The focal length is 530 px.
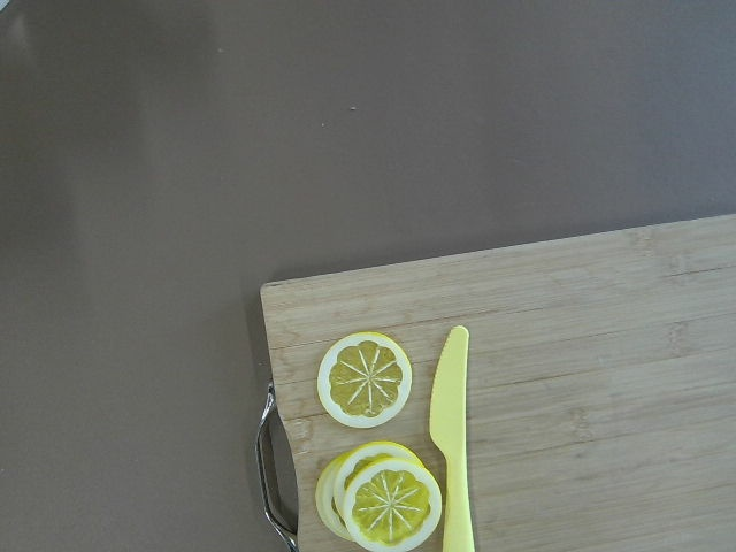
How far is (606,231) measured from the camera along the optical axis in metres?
0.343

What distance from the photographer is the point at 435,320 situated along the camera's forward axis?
1.100 ft

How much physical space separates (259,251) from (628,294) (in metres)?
0.238

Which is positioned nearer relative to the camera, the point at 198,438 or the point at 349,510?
the point at 349,510

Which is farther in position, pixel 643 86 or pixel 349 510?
pixel 643 86

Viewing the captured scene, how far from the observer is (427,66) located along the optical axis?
0.348 metres

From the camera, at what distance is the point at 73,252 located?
1.095ft

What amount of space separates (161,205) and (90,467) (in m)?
0.171

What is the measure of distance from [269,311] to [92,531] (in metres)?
0.180

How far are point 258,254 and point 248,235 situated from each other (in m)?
0.014

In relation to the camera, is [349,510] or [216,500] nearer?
[349,510]

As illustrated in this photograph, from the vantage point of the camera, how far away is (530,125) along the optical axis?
0.353 m

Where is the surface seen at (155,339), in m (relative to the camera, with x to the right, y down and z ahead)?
(-0.134, 0.038, 0.338)

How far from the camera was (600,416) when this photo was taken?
0.343 m

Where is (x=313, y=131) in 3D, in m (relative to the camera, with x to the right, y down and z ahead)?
(-0.035, -0.095, 0.343)

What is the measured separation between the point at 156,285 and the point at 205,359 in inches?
2.18

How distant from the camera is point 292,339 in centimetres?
33.0

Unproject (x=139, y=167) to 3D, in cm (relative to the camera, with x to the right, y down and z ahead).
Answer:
(-14.4, -7.0, 33.6)

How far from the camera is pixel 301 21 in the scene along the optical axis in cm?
34.2

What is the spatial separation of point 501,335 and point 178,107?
0.818 feet

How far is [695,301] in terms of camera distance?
34.5cm
